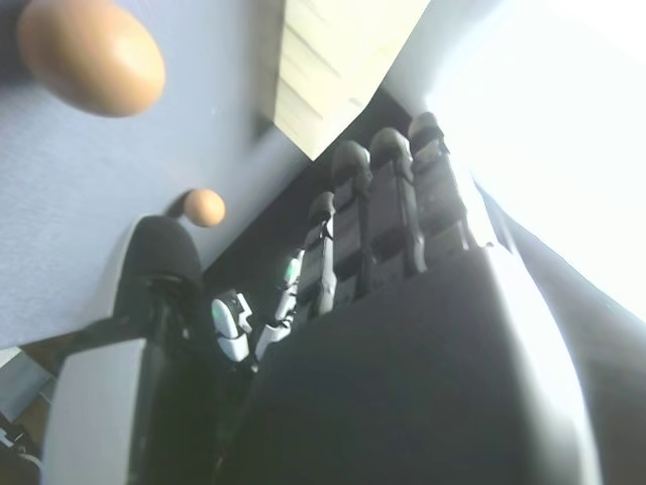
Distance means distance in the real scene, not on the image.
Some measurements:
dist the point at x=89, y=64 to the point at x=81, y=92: 10 millimetres
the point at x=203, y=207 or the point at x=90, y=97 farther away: the point at x=203, y=207
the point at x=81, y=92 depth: 108 millimetres
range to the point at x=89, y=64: 104 millimetres
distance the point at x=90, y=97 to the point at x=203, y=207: 266 millimetres
